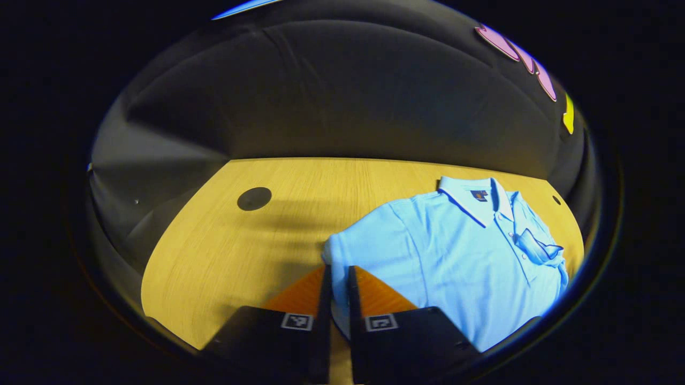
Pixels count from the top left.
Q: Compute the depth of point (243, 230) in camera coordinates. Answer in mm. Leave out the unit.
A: 190
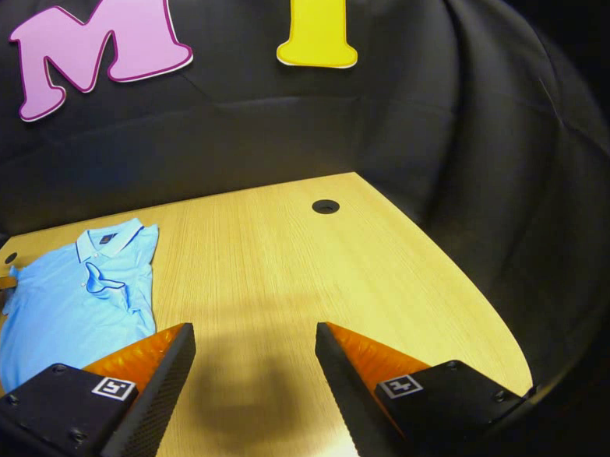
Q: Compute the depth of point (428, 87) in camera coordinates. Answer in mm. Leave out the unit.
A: 448
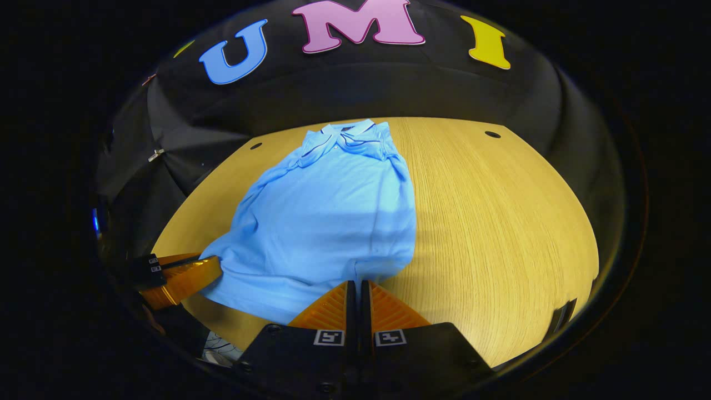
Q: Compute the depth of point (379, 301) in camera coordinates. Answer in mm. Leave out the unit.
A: 101
